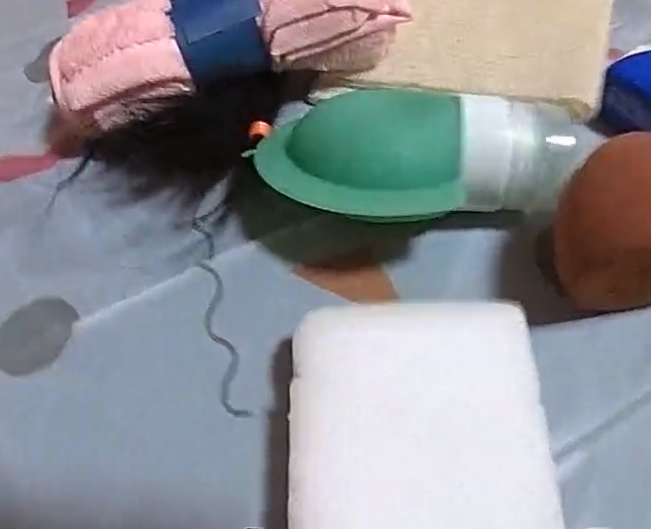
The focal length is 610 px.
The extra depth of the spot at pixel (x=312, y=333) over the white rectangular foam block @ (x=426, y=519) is 0.031 m.
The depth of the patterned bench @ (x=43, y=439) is 0.147 m.
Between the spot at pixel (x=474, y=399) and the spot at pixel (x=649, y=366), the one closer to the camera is the spot at pixel (x=474, y=399).
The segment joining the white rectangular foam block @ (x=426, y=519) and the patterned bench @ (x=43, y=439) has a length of 0.103 m.
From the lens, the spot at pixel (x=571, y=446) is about 0.138 m away.
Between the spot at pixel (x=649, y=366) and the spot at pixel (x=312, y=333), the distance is 0.094 m.
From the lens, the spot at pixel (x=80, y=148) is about 0.210 m away.
